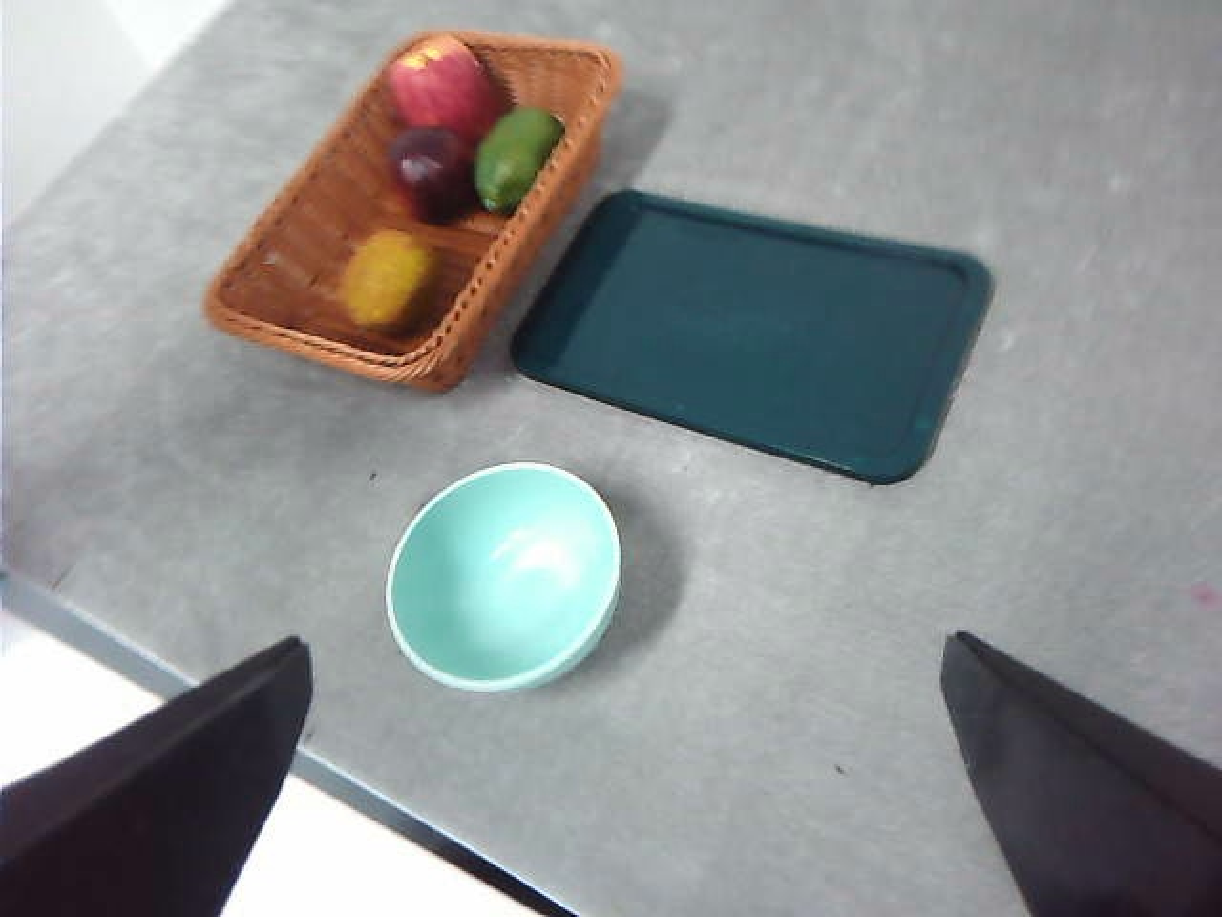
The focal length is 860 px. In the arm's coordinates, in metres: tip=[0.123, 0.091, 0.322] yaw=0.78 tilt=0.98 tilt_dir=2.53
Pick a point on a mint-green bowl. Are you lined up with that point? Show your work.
Mint-green bowl: at (506, 575)
Going straight down, the gripper lands at: (811, 911)
Error right in the picture ≈ -0.147 m
Error up in the picture ≈ 0.166 m
Picture right, in the arm's axes = (cos(yaw), sin(yaw)) = (cos(0.78), sin(0.78)) = (0.711, 0.703)
Picture up, in the arm's axes = (-sin(yaw), cos(yaw)) = (-0.703, 0.711)
Move = error right · picture right + error up · picture up = -0.147 · (0.711, 0.703) + 0.166 · (-0.703, 0.711) = (-0.221, 0.015) m
Target = tip + move = (0.123, 0.091) + (-0.221, 0.015) = (-0.098, 0.106) m
Length of the move = √((-0.221)² + 0.015²) = 0.222 m
Lined up (within 0.02 m)? 0.222 ≥ 0.02, so no
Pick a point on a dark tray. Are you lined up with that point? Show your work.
Dark tray: at (755, 331)
Going straight down, the gripper lands at: (811, 911)
Error right in the picture ≈ 0.004 m
Error up in the picture ≈ 0.313 m
Picture right, in the arm's axes = (cos(yaw), sin(yaw)) = (cos(0.78), sin(0.78)) = (0.711, 0.703)
Picture up, in the arm's axes = (-sin(yaw), cos(yaw)) = (-0.703, 0.711)
Move = error right · picture right + error up · picture up = 0.004 · (0.711, 0.703) + 0.313 · (-0.703, 0.711) = (-0.217, 0.225) m
Target = tip + move = (0.123, 0.091) + (-0.217, 0.225) = (-0.094, 0.316) m
Length of the move = √((-0.217)² + 0.225²) = 0.313 m
Lined up (within 0.02 m)? 0.313 ≥ 0.02, so no
